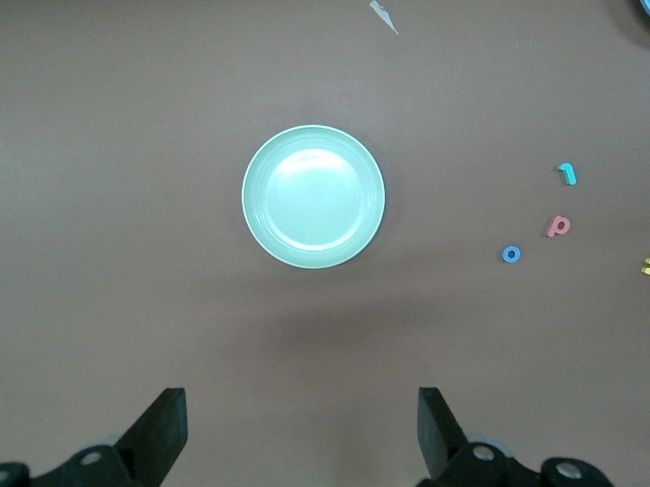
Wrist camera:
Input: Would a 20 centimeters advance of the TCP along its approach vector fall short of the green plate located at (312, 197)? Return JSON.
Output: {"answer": true}
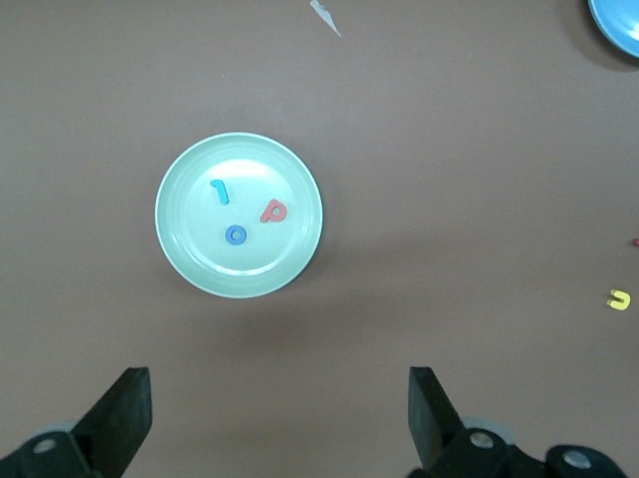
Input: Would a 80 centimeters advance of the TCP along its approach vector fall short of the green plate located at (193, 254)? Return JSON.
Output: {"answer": false}
